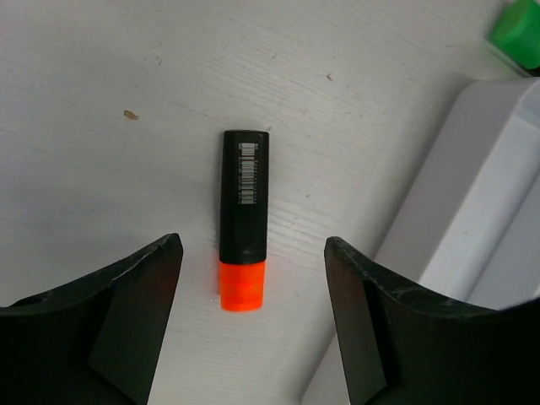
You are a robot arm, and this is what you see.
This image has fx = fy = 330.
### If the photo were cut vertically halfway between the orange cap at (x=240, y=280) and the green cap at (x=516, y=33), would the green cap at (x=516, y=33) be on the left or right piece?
Right.

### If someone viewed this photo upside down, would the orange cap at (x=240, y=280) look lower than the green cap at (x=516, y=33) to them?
No.

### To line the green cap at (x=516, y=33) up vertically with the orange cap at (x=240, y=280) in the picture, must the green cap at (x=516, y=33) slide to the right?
No.

